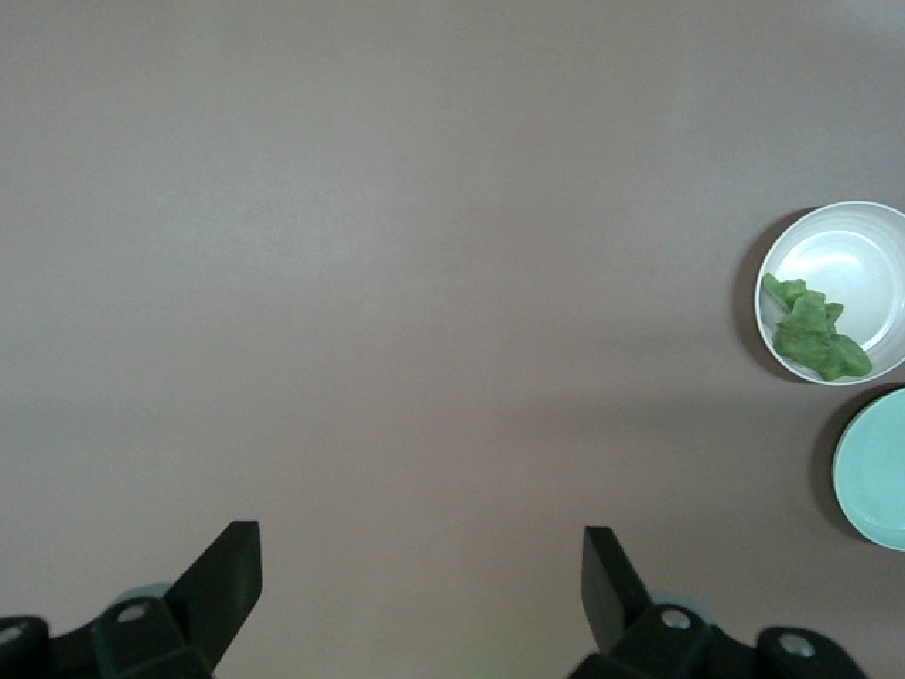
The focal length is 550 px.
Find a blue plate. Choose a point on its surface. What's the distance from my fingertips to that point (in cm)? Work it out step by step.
Where the fingertips would meet: at (422, 552), depth ≈ 16.4 cm
Blue plate: at (868, 466), depth ≈ 62.5 cm
Forward = object depth − fingertip depth = 62.5 − 16.4 = 46.1 cm
Right of the fingertips ≈ 48.5 cm
Down from the fingertips ≈ 7.6 cm
Straight-line distance = √(forward² + right² + down²) = √(46.1² + 48.5² + 7.6²) = 67.3 cm
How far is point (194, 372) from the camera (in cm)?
63.0
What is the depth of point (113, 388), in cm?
63.3
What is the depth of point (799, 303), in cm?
58.6
